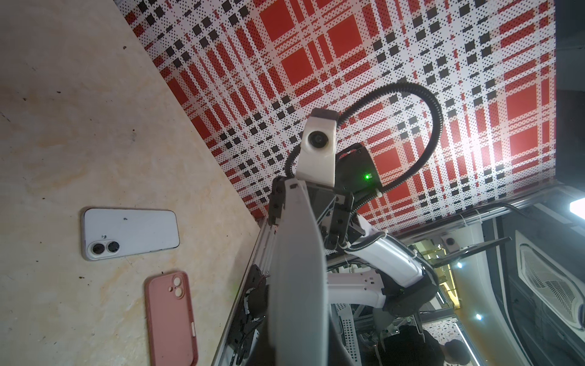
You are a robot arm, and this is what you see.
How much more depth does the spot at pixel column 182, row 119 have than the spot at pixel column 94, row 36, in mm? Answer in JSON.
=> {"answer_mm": 149}
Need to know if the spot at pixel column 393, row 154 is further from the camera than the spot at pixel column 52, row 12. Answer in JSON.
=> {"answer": true}
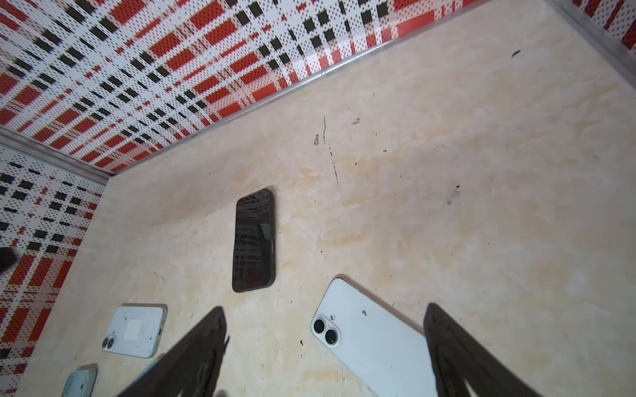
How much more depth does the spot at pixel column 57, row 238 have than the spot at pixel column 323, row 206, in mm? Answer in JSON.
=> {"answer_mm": 287}
